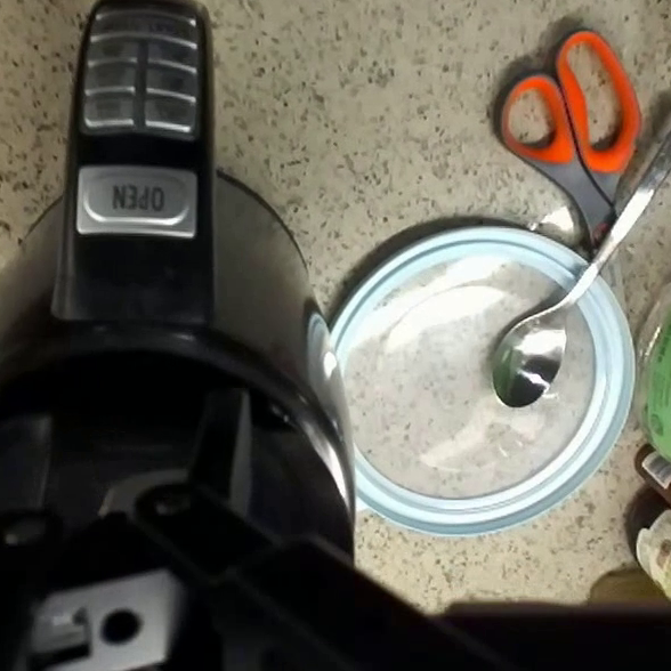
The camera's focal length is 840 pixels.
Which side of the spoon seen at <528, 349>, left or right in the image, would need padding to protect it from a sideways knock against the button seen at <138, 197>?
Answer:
Left.
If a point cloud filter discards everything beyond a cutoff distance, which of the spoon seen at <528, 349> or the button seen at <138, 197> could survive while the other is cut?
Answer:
The button.
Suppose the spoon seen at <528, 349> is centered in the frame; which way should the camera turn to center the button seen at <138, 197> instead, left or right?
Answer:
Left.
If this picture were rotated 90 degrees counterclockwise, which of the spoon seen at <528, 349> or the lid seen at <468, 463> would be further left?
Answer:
The spoon.
